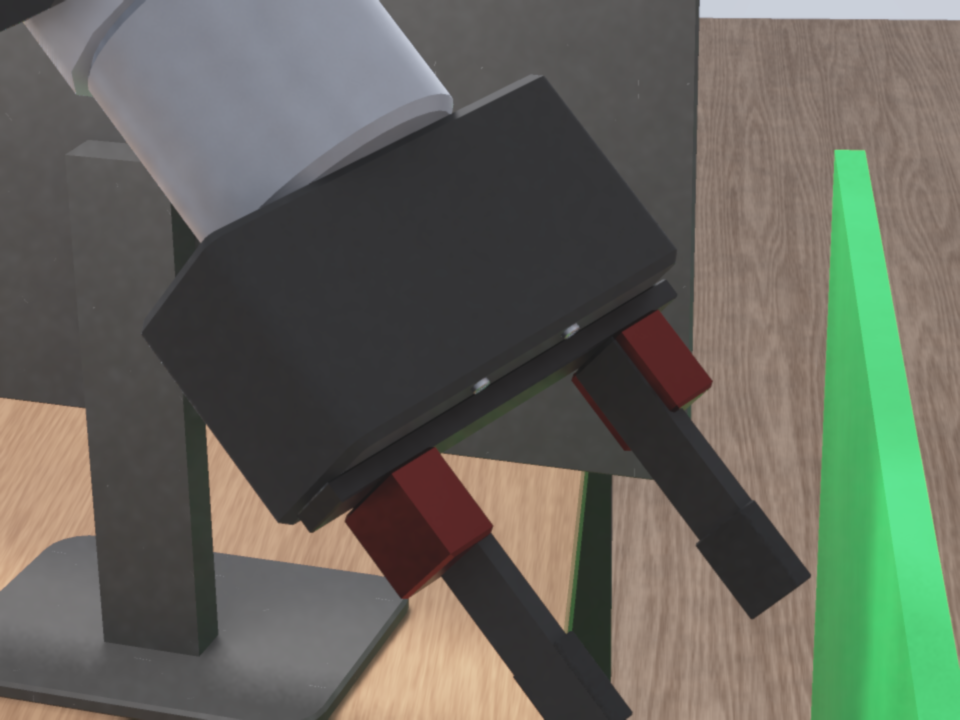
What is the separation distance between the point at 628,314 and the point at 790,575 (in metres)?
0.080

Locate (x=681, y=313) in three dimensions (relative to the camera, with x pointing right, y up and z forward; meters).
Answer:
(0.095, 0.022, 1.195)

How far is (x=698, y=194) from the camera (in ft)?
13.692

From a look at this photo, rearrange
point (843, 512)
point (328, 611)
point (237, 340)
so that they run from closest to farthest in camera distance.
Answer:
point (237, 340) < point (328, 611) < point (843, 512)

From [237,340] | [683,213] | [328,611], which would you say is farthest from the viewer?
[328,611]

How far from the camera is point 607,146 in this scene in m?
1.175

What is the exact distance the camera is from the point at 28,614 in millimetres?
1371

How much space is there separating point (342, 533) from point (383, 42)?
0.868 meters

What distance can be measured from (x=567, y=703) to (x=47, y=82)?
72.6 centimetres

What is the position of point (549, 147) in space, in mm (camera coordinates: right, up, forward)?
(18, 55, 655)

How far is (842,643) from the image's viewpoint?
1.511 metres

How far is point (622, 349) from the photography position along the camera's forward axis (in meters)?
0.654

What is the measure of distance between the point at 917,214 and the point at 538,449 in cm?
291.4

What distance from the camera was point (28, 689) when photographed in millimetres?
1299

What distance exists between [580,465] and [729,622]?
1.613 metres

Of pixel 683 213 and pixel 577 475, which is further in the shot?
pixel 577 475

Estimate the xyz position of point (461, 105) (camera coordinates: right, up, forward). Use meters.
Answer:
(-0.009, 0.119, 1.190)

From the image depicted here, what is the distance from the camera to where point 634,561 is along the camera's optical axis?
296.0 cm

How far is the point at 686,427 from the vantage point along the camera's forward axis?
651mm

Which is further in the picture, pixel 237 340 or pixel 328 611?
pixel 328 611

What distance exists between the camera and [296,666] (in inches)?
51.74

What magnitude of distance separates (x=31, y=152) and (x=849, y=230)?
0.530 metres
